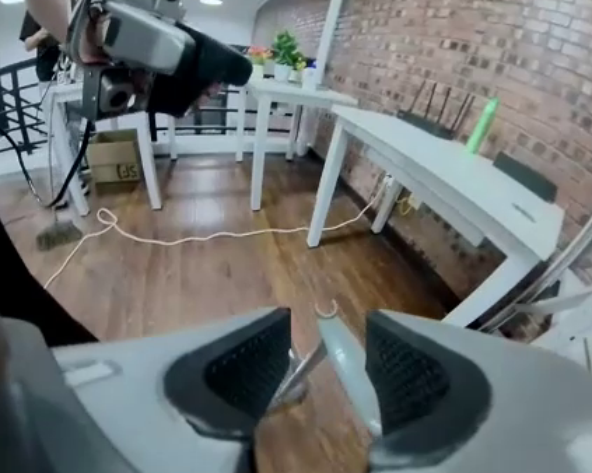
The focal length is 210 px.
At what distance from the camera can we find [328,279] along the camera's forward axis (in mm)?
1067

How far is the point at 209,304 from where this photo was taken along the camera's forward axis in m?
0.884

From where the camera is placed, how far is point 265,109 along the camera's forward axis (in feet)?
3.062

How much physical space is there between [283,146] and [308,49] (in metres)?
1.241

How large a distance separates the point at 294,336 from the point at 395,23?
6.113 feet

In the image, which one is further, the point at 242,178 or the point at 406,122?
the point at 242,178

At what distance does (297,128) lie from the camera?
1878 millimetres

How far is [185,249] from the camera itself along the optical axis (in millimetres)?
1062

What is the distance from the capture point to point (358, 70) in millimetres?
1267

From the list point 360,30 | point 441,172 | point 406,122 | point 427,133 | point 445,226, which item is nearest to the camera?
point 441,172

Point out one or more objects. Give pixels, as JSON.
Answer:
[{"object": "pale handle", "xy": [346, 378]}]

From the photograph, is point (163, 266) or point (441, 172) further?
point (163, 266)

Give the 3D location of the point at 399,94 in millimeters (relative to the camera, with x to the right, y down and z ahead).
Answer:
(614, -855, 1005)

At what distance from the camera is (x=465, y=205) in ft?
1.177

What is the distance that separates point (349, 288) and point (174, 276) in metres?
0.833

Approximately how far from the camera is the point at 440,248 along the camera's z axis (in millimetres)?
989

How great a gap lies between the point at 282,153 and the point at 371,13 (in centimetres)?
151.2

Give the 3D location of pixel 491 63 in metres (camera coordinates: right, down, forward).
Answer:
(0.830, -0.727, 0.488)
